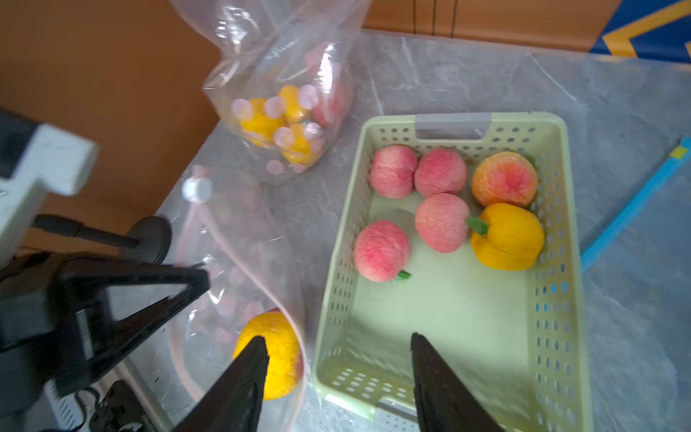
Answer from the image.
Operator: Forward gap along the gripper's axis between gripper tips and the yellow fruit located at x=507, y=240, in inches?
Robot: Approx. 5.6 inches.
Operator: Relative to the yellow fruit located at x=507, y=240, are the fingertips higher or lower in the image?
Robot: The fingertips are lower in the image.
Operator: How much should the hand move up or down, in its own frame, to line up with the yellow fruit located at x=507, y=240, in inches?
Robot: You'd move 1.8 inches down.
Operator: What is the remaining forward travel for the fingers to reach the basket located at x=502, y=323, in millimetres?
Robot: 125 millimetres from the fingertips.
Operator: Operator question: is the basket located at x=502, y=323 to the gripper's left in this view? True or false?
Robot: False.
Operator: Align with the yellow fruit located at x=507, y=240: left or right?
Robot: Right for the yellow fruit located at x=507, y=240.
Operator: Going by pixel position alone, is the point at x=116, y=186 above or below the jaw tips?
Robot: In the image, the point at x=116, y=186 is above the jaw tips.
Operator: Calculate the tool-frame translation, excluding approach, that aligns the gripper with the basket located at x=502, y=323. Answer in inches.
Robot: Go 7.0 inches right and 5.2 inches down.
